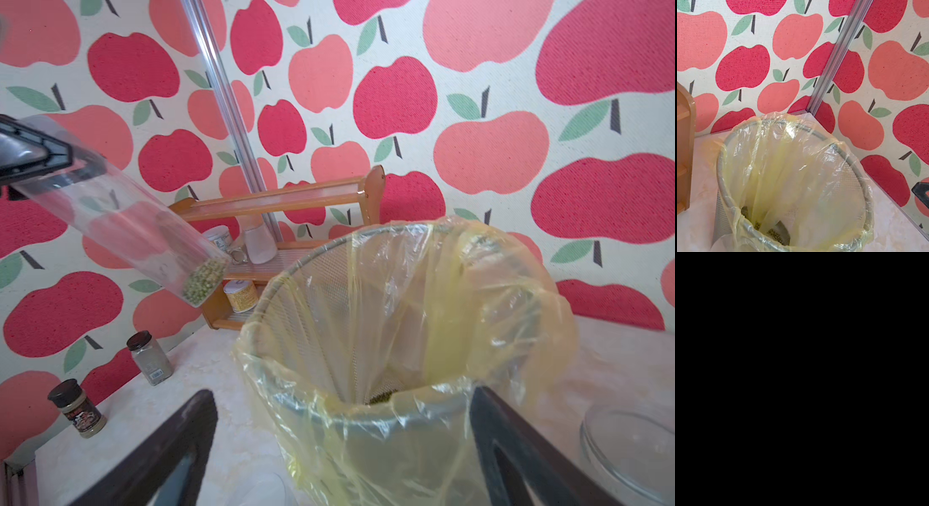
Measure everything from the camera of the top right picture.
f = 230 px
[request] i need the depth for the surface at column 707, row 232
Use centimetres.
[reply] Depth: 48 centimetres.
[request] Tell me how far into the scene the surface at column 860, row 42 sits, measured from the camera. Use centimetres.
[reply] Estimated at 87 centimetres.
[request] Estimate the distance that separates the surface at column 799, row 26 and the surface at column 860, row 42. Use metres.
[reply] About 0.24 metres apart.
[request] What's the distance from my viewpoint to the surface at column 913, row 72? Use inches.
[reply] Close to 31 inches.
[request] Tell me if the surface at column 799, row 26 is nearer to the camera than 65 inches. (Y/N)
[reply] Y
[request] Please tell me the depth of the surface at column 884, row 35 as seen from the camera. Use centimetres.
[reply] Maybe 82 centimetres.
